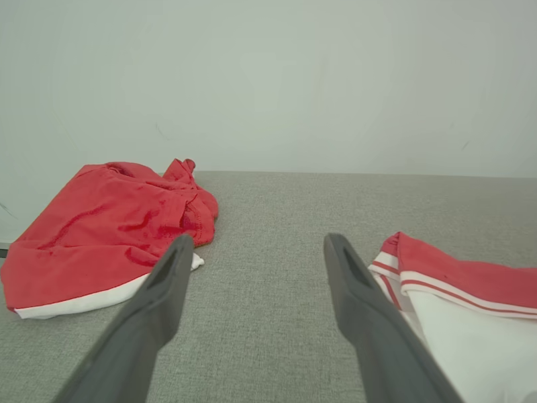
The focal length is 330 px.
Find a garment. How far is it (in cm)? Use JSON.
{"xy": [85, 253], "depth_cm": 27.7}
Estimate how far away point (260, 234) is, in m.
0.326
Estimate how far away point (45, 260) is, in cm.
28.0
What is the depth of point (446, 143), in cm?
58.5
